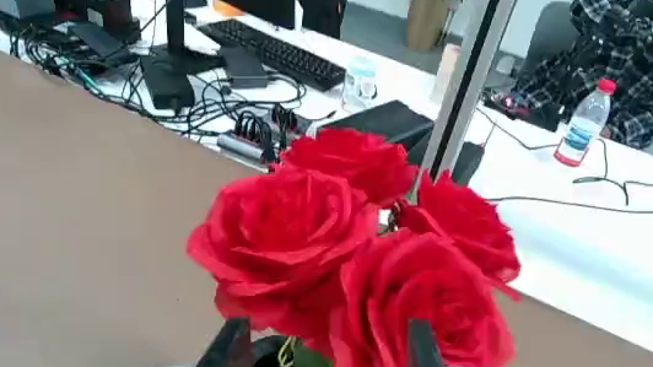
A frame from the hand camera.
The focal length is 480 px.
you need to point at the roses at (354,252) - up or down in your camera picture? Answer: up
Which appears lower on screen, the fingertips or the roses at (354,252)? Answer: the fingertips
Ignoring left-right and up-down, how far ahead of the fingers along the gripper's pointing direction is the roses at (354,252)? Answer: 5.3 centimeters
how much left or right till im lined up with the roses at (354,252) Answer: right by 0.7 centimeters
